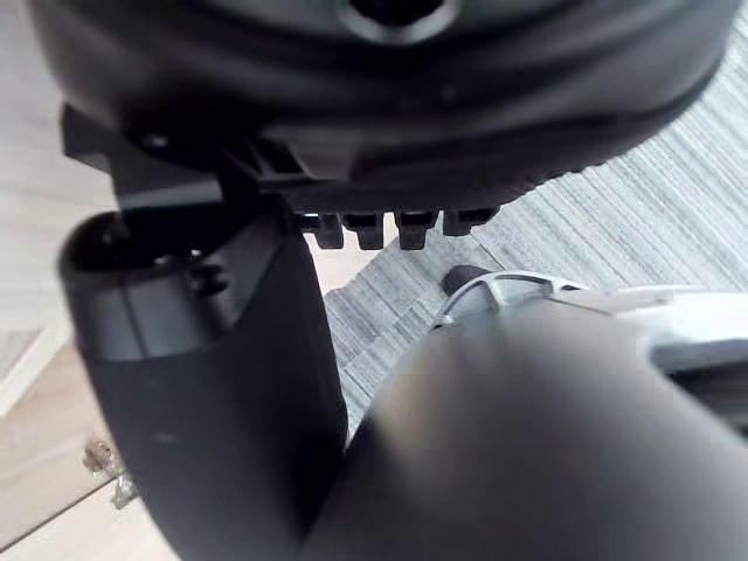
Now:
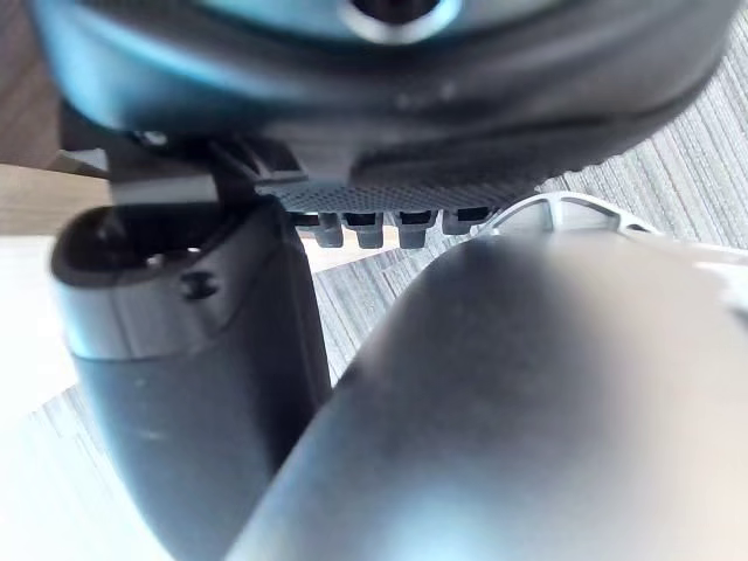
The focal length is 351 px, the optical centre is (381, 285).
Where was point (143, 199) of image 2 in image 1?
moved
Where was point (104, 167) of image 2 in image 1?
on the gripper
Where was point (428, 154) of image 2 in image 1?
on the gripper
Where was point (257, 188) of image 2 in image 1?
on the gripper
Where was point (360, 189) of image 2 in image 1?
on the gripper
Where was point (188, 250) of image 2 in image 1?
on the gripper
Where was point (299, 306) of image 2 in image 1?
on the gripper
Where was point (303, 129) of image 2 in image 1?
on the gripper
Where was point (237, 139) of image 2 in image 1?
on the gripper
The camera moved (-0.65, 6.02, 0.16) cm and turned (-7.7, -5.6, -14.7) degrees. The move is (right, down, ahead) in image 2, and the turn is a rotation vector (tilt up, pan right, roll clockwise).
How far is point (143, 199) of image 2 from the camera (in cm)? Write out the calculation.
In image 1: it moved, so can't triangulate
Depth by eye ≈ 4.9 cm
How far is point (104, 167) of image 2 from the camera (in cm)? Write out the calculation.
In image 1: it moves with the camera, so can't triangulate
Depth by eye ≈ 4.9 cm
